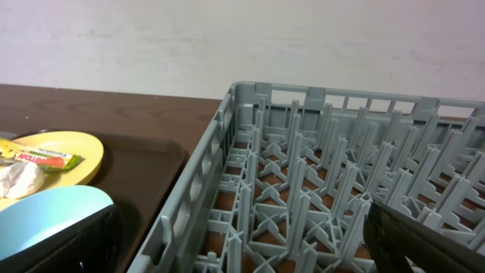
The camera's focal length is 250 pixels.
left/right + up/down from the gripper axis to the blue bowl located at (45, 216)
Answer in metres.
Go 0.210 metres to the left and 0.117 metres down.
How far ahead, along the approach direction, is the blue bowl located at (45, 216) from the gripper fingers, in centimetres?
Roughly 12.9 centimetres ahead of the tips.
